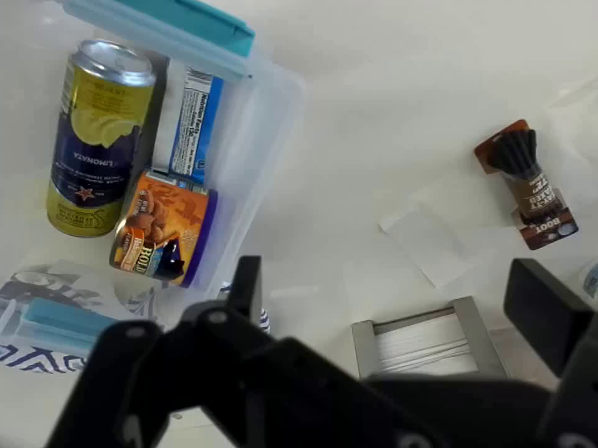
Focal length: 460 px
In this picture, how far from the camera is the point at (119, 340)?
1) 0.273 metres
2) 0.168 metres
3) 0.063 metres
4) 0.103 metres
4)
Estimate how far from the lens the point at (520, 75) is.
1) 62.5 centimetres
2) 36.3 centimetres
2)
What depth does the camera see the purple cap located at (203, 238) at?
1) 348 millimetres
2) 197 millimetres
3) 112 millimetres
1)
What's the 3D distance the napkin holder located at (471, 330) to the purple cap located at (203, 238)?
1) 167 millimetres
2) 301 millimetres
2)
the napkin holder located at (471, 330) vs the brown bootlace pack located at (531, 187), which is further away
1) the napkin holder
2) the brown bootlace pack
1)
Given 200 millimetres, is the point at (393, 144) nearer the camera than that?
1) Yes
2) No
2)
